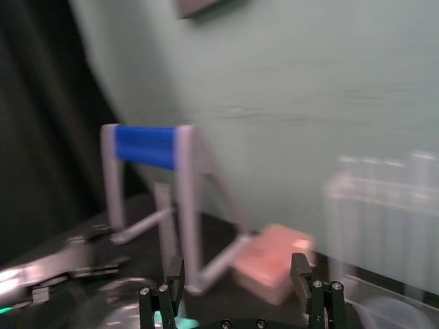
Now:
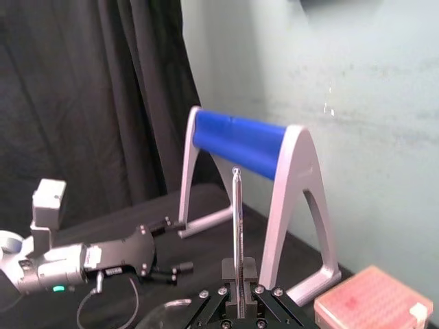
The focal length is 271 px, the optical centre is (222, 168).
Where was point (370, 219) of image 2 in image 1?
[283, 193]
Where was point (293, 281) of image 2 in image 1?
[220, 254]
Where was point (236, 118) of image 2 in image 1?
[143, 128]
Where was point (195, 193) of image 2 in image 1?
[130, 204]
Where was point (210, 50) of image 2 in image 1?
[121, 68]
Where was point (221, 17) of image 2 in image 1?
[124, 37]
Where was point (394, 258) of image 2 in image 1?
[306, 219]
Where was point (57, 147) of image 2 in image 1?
out of view
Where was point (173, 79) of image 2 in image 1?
[86, 101]
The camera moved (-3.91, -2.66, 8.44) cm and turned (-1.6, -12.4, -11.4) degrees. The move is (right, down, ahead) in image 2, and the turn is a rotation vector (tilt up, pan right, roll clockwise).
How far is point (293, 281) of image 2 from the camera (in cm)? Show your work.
In image 1: (220, 254)
Lens distortion: small
Without the rotation = (220, 254) rotated by (1.6, 12.4, 11.4) degrees = (262, 251)
Shift in x = 262 - 293 = -31 px
Pixels from centre = 262 - 222 = 40 px
Depth = (focal length * move right - pixels from centre * move ahead) / shift = (271 * (-3.91) - 40 * 8.44) / (-31) = (-1059.61 - 337.6) / (-31) = -1397.21 / (-31) = 45.1 cm
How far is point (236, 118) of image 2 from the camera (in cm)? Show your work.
In image 1: (143, 128)
Lens distortion: small
Without the rotation = (143, 128) rotated by (1.6, 12.4, 11.4) degrees = (213, 113)
Shift in x = 213 - 236 = -23 px
Pixels from centre = 213 - 222 = -9 px
Depth = (focal length * move right - pixels from centre * move ahead) / shift = (271 * (-3.91) - (-9) * 8.44) / (-23) = (-1059.61 - (-75.96)) / (-23) = -983.65 / (-23) = 42.8 cm
